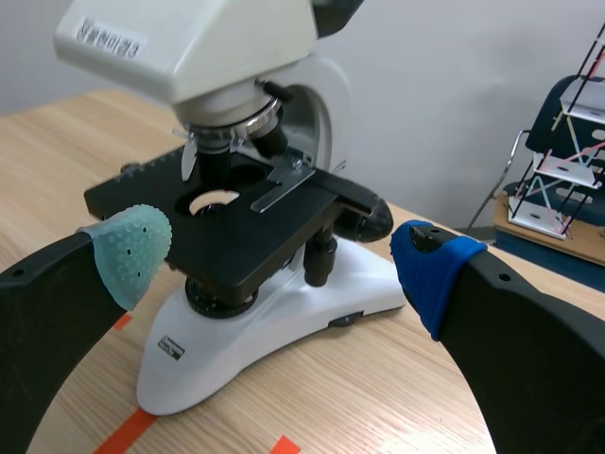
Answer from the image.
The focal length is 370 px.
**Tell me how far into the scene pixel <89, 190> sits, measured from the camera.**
10.0 inches

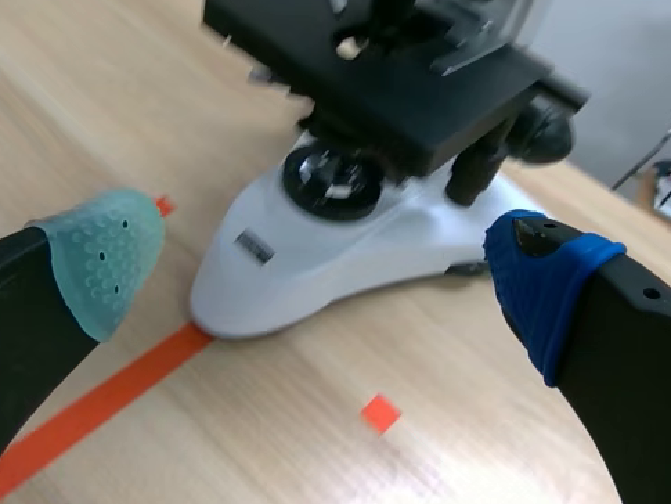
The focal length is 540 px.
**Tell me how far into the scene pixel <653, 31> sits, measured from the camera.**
48.0 inches

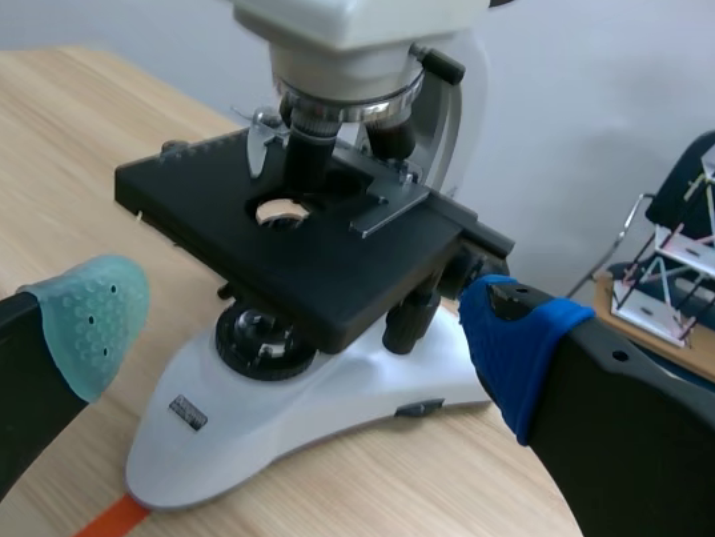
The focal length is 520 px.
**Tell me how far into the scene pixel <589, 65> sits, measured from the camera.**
48.3 inches

